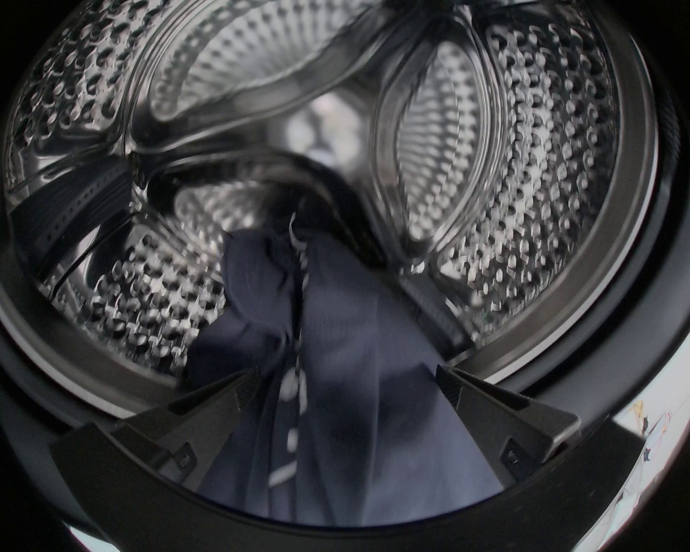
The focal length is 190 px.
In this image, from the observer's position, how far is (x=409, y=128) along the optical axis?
17.6cm

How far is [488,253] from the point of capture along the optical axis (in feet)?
0.738

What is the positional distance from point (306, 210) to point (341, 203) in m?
0.044

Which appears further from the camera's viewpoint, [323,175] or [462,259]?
[462,259]

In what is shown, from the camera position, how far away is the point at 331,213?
0.219 m

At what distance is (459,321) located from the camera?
0.200m

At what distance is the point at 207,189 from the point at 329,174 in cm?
14.6

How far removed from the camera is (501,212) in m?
0.209

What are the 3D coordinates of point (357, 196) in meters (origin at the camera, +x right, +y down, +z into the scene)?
(0.015, -0.092, 0.206)

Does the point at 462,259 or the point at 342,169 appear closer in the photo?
the point at 342,169

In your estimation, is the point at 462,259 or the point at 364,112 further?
the point at 462,259

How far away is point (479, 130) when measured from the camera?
19.7 centimetres

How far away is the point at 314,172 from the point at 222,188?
110mm

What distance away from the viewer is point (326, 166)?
17.9 cm

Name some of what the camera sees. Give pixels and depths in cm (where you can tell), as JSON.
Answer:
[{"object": "drum", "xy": [503, 180], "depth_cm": 20.0}, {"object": "garment", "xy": [373, 403]}]

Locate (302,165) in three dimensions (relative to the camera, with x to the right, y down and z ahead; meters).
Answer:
(-0.043, -0.115, 0.175)

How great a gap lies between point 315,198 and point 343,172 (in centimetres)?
4.4

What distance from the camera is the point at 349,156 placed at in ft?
0.563
